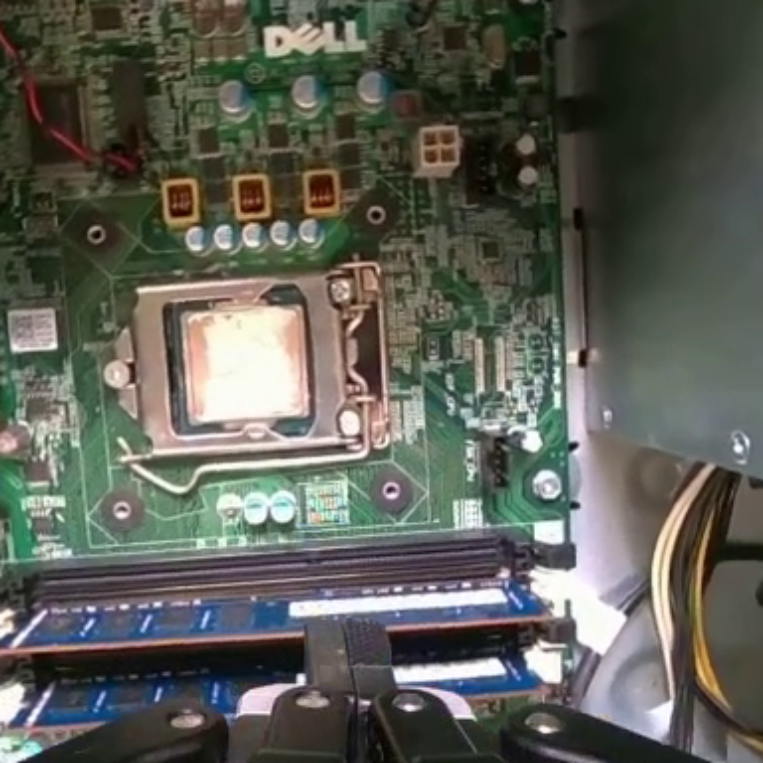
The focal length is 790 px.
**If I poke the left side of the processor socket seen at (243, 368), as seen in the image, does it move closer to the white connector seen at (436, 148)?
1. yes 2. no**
1

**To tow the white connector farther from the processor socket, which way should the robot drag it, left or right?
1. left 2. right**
2

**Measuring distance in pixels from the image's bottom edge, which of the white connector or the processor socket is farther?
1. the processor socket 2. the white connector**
2

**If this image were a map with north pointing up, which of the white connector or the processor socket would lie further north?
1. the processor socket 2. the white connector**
2

